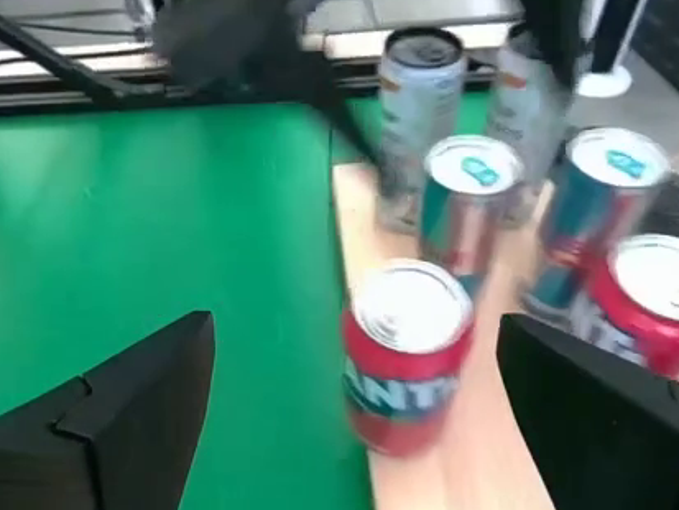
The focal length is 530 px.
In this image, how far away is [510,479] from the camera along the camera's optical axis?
326 millimetres

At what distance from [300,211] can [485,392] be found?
10.28 inches

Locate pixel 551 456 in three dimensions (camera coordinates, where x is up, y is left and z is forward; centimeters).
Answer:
(-3.3, -3.5, 9.0)

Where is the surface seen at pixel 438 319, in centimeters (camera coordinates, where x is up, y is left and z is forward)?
(-3.1, -4.7, 26.2)

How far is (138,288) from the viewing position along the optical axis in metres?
0.47

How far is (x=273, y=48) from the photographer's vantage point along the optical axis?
0.17 m

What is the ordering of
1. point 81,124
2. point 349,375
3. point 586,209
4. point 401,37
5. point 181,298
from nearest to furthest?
point 349,375 → point 586,209 → point 401,37 → point 181,298 → point 81,124

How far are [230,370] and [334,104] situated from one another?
0.957 ft

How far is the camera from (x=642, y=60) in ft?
7.61

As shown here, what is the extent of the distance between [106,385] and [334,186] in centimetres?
43.4

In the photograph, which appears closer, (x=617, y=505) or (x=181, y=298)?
(x=617, y=505)

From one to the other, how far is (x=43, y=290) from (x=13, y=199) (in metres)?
0.14

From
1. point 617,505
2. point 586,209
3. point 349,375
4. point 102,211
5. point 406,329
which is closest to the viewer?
point 617,505

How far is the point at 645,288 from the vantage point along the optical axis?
267mm

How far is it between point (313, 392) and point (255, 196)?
0.23 metres

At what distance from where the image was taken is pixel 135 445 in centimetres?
6.9

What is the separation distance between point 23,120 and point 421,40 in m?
0.54

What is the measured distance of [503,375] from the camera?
10.7 centimetres

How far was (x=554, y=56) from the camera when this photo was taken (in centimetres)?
22.6

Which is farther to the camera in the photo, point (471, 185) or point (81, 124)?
point (81, 124)

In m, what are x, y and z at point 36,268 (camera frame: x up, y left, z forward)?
(-0.013, 0.288, 0.486)

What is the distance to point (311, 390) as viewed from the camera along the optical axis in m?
0.41

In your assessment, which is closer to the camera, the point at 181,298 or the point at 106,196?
the point at 181,298
